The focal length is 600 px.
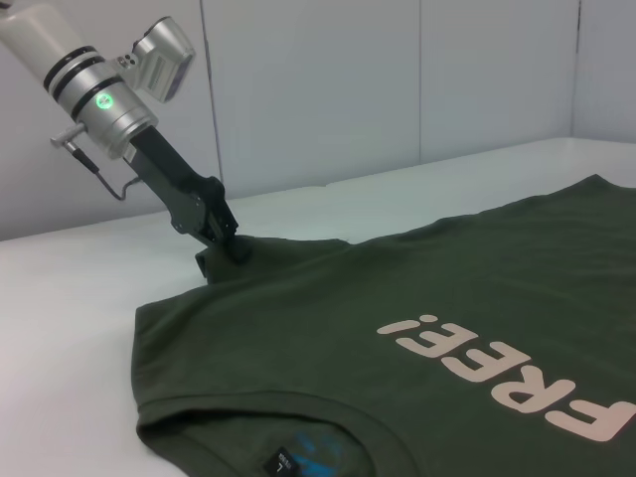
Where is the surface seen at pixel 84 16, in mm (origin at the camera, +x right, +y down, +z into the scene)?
(-308, -290, 785)

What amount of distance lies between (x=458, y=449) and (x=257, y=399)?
12.0 cm

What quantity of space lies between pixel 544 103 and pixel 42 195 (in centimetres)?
94.2

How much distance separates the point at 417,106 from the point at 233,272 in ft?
2.054

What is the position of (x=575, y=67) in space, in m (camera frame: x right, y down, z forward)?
(0.510, -0.352, 1.231)

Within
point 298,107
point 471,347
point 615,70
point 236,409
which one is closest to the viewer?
point 236,409

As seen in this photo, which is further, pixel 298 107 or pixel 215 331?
pixel 298 107

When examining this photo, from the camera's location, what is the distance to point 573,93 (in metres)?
1.249

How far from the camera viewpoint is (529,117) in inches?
47.73

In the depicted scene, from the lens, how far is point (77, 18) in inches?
30.74

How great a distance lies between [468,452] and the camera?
306 millimetres

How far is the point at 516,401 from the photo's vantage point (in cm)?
34.7

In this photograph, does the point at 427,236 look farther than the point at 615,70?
No

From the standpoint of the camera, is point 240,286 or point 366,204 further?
point 366,204

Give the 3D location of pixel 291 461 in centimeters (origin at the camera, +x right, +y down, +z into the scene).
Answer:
(-1.6, 11.1, 30.3)

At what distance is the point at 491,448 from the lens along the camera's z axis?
0.308m

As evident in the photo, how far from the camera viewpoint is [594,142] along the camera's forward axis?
117.8 cm

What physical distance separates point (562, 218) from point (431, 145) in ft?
1.463

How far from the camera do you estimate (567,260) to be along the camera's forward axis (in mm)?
562

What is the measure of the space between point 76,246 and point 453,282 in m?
0.452

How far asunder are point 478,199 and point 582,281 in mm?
321

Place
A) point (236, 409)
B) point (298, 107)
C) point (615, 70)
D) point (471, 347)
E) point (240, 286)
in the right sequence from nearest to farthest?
point (236, 409), point (471, 347), point (240, 286), point (298, 107), point (615, 70)

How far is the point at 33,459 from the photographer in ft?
1.085
